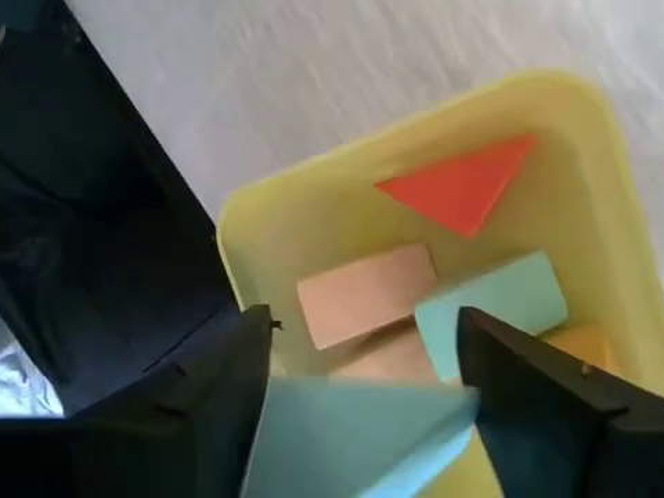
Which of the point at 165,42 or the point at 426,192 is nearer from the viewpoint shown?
the point at 426,192

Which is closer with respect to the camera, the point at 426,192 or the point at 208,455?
the point at 208,455

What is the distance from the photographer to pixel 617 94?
15.6cm

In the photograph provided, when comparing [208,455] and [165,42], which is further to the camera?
[165,42]

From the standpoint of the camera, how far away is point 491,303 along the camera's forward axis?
0.529 feet

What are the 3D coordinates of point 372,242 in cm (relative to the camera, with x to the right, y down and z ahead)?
(1.9, -0.3, 20.7)

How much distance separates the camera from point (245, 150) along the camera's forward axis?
0.237 metres

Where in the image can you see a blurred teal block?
[354, 436]

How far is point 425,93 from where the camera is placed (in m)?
0.187

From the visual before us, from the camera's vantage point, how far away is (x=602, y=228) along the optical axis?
6.56 inches

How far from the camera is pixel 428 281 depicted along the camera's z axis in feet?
0.630

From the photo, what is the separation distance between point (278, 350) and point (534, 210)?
11.5 centimetres

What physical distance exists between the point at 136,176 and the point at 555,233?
0.807 feet

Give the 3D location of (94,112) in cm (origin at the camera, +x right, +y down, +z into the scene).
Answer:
(-15.5, -8.9, 28.9)

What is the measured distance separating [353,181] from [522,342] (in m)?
0.129

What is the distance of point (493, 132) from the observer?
17.6 centimetres

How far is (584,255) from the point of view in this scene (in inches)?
6.75

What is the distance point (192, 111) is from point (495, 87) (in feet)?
0.528
